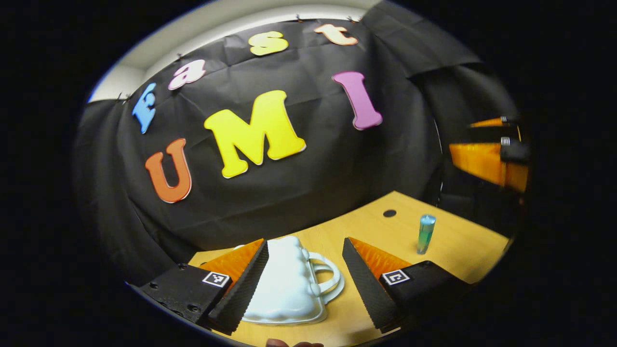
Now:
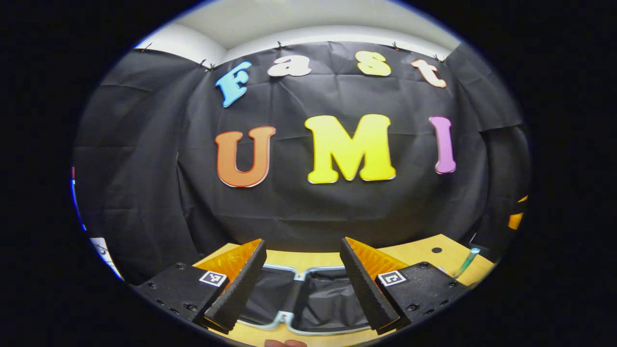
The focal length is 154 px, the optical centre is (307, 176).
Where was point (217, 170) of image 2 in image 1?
[156, 193]
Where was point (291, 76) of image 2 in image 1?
[187, 84]
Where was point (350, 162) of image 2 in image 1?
[254, 147]
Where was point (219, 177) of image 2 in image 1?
[160, 198]
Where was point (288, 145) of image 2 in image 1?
[198, 150]
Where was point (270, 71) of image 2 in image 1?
[170, 86]
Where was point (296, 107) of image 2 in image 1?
[195, 112]
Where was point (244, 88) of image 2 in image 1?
[153, 110]
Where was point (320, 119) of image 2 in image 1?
[216, 116]
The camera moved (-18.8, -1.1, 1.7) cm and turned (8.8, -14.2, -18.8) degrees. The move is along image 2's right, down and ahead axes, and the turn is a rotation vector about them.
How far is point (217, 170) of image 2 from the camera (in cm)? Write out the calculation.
Same point in image 1: (156, 193)
Lens distortion: too large to triangulate
Depth ≈ 66.5 cm
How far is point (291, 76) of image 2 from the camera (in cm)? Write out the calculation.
Same point in image 1: (187, 84)
Lens distortion: too large to triangulate
Depth ≈ 64.4 cm
